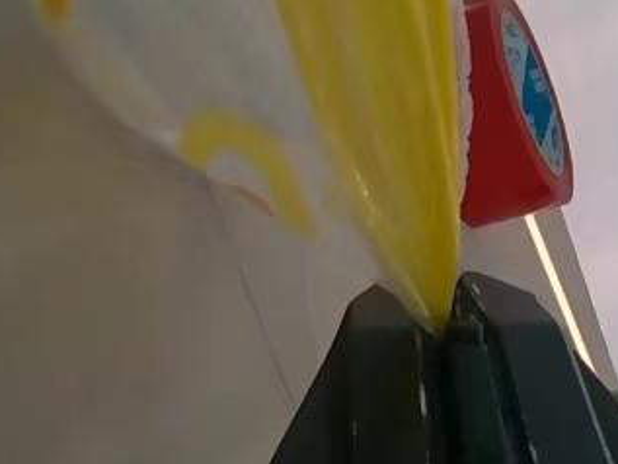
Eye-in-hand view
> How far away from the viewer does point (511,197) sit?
33.9 centimeters
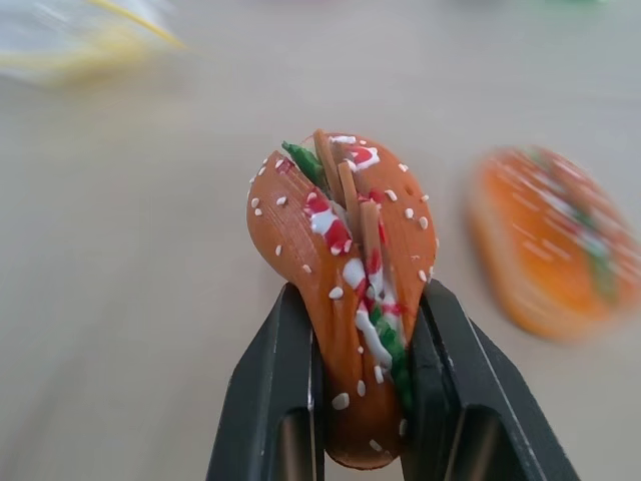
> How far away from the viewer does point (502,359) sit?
6.2 centimeters
